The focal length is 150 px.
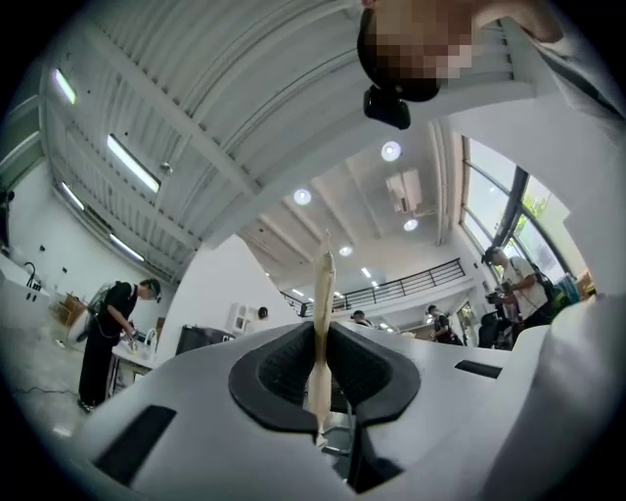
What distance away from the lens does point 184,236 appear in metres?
2.296

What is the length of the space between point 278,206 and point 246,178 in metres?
4.251

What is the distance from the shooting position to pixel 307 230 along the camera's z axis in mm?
6727

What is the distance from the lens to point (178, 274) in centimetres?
337.5

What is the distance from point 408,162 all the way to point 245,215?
185.87 inches

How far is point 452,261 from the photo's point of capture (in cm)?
466.8

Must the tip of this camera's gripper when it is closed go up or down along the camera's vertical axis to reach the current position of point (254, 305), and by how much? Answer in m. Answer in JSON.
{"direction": "down", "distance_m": 1.371}

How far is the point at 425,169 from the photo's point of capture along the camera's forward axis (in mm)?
3724

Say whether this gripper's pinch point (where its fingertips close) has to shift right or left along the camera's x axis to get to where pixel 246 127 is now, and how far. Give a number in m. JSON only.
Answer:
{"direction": "left", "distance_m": 0.725}

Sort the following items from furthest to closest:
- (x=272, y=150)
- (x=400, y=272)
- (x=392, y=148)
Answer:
(x=400, y=272) > (x=392, y=148) > (x=272, y=150)

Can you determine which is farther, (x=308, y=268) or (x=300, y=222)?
(x=308, y=268)

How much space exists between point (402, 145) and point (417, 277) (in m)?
4.869

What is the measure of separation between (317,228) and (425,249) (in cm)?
500.5

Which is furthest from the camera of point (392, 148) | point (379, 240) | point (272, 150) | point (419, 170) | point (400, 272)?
point (379, 240)

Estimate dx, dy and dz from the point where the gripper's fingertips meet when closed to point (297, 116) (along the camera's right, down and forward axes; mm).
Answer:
(-185, -1364, 1048)

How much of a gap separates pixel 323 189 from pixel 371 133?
13.678 feet

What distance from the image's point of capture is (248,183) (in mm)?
1585

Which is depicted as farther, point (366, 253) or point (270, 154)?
point (366, 253)

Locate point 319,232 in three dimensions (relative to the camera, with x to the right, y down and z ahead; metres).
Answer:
(0.163, -0.809, 6.758)

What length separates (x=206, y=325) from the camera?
211.6 cm

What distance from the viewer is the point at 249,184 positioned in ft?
5.255

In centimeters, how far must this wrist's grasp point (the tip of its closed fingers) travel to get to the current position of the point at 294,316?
526.3

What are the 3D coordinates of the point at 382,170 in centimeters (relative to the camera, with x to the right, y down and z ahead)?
(211.9, -250.6, 411.0)

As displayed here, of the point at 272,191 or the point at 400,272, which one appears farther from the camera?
the point at 400,272

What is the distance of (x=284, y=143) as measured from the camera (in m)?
1.366

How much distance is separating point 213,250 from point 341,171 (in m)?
4.321

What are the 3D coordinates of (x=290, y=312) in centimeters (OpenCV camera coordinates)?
(-83.5, 211.6, 471.0)
